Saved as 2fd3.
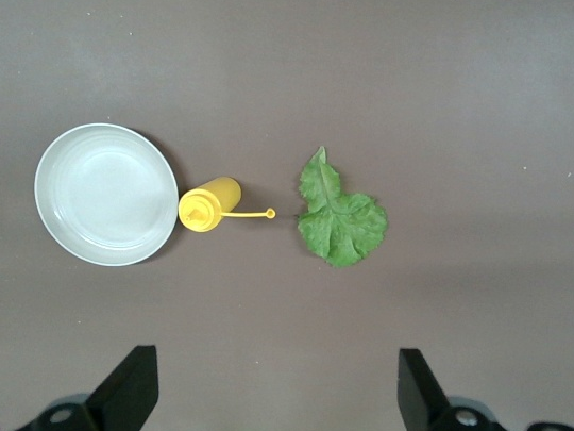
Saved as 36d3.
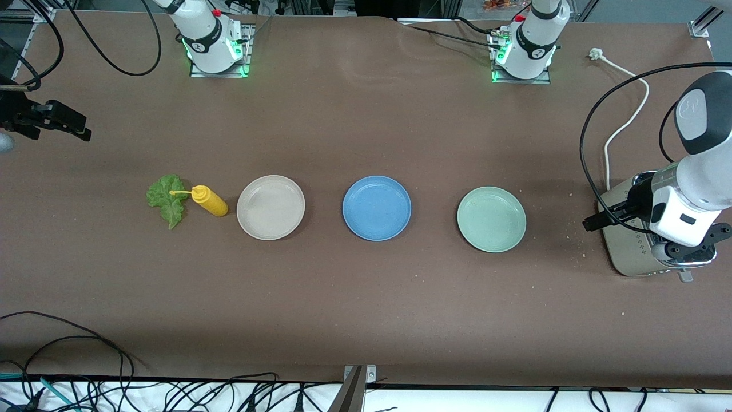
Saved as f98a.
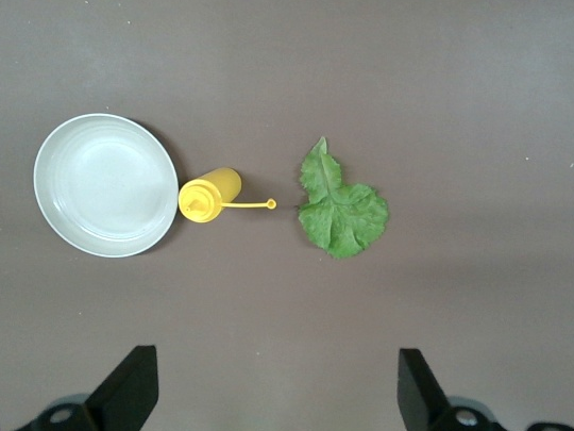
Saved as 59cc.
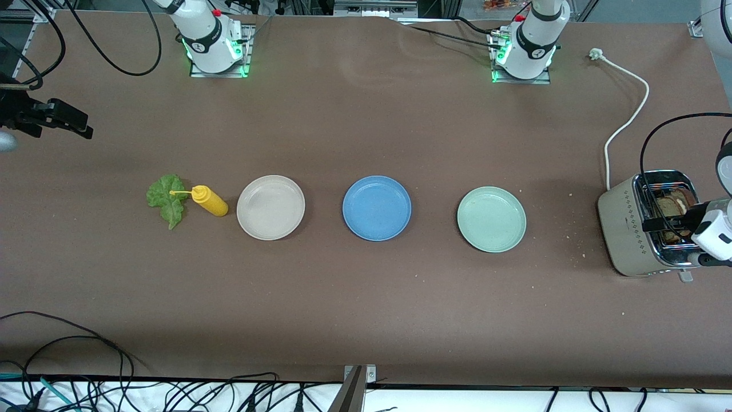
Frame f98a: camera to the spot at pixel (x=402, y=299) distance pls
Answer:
610 millimetres
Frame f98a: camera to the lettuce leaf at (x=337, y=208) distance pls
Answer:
571 millimetres
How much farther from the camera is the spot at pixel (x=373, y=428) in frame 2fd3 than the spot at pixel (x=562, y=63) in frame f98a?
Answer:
135 millimetres
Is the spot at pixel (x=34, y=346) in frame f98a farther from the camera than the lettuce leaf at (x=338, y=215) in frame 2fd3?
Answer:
yes
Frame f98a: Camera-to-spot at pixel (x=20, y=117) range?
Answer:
581 millimetres
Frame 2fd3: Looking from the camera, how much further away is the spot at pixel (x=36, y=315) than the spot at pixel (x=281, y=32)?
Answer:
108 millimetres
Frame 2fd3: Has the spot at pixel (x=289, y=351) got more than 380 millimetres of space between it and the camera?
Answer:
yes
